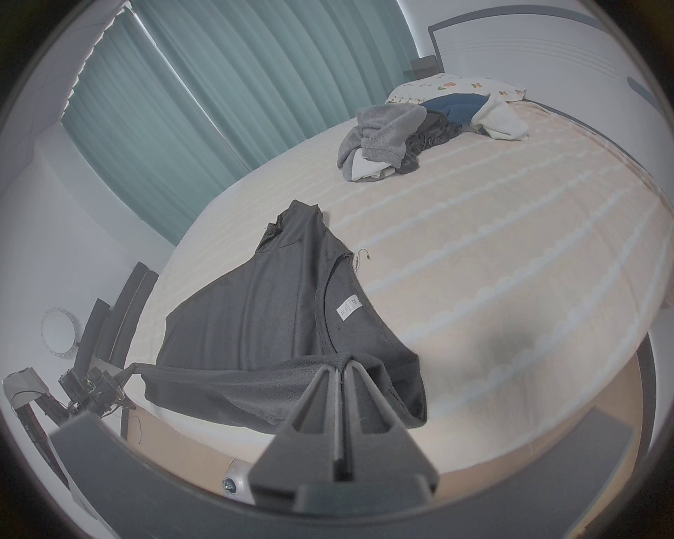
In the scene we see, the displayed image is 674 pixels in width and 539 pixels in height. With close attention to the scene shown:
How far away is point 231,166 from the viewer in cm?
138.9

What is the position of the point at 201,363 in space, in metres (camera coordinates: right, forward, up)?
(-0.257, 0.272, -0.178)

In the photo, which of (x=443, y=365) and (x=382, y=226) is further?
(x=382, y=226)

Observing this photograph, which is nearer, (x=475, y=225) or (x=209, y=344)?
(x=475, y=225)

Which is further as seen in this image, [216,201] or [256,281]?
[216,201]

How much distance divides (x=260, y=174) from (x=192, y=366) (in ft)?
3.370

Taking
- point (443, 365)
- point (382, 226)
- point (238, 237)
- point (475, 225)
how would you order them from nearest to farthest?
point (443, 365), point (475, 225), point (382, 226), point (238, 237)

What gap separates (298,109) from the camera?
1104mm

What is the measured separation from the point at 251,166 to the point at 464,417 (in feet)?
6.234

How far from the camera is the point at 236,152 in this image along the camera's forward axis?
4.268 feet

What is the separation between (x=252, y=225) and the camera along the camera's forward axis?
510mm

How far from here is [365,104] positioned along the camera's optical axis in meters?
1.108

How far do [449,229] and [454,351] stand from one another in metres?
0.163

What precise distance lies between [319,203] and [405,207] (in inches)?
8.17

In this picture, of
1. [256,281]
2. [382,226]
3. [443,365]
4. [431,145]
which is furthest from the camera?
[431,145]

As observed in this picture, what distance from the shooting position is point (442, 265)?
0.671 feet

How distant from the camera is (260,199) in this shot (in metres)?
0.632

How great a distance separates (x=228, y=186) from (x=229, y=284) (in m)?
1.651

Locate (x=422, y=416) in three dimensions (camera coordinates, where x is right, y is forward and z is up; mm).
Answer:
(77, 125, -131)

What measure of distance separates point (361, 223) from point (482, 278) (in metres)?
0.205

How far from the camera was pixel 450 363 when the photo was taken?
0.472 ft

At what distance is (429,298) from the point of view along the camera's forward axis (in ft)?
0.625

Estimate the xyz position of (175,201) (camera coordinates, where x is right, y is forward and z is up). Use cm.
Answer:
(-181.4, 155.7, 76.1)
